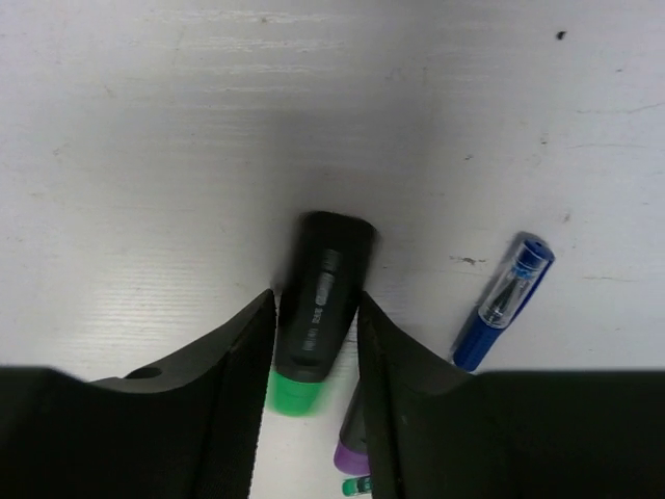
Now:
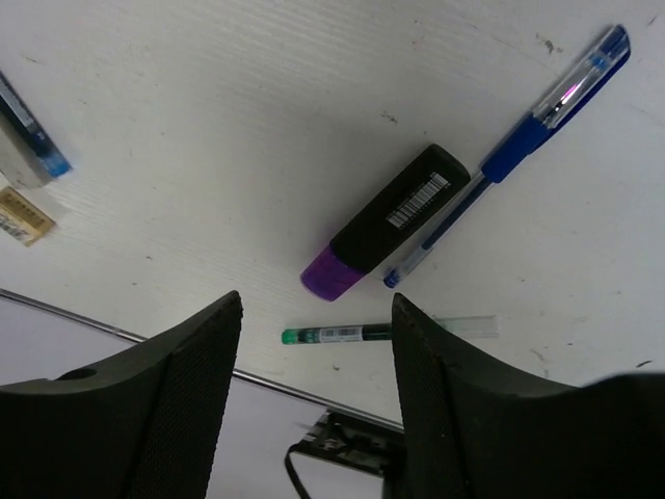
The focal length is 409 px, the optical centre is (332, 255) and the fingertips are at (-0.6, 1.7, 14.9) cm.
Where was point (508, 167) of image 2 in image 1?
[476, 360]
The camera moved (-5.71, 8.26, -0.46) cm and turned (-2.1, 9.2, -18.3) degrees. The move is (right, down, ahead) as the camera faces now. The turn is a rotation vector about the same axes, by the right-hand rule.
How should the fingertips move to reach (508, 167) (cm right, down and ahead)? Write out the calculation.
Match in image 1: (476, 360)
Lens distortion: small
With the camera's turn undone = (476, 360) rotated by (2.1, -9.2, 18.3) degrees = (370, 369)
Shift in y = 369 - 167 = 202 px
Pixels from centre = 369 - 255 = 114 px
Depth = (focal length · move down - pixels from centre · move ahead) / shift = (409 · 8.26 - 114 · (-0.46)) / 202 = (3378.34 - (-52.44)) / 202 = 3430.78 / 202 = 17.0 cm
Right of the camera = (x - centre x) · depth / focal length = (508 - 332) · 17.0 / 409 = 7.3 cm
Down from the camera = (y - centre y) · depth / focal length = (167 - 255) · 17.0 / 409 = -3.7 cm
Offset = (right, down, depth) - fingertips = (7.3, -3.7, 17.0) - (-0.6, 1.7, 14.9) = (7.9, -5.4, 2.1) cm
Would closing now pinch that exact spot? no
